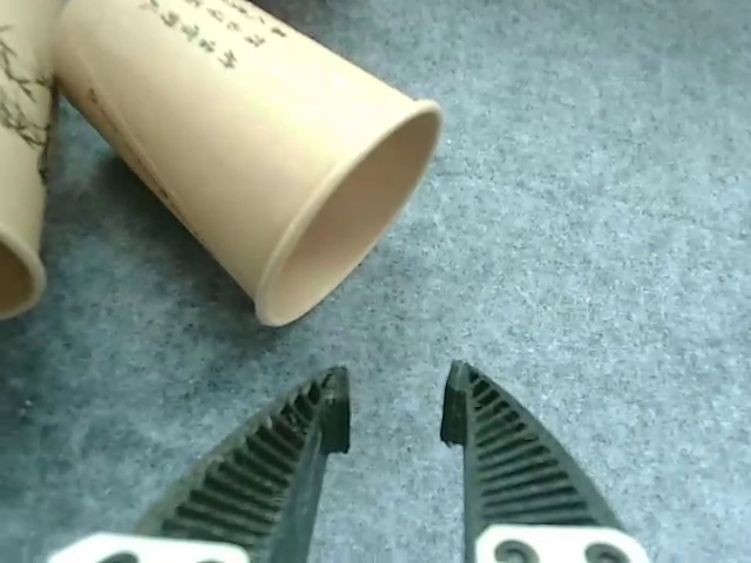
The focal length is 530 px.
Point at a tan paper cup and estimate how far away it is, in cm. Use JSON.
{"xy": [283, 153], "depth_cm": 11.2}
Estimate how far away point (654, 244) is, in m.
0.225
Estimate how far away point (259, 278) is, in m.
0.119
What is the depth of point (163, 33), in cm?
12.6
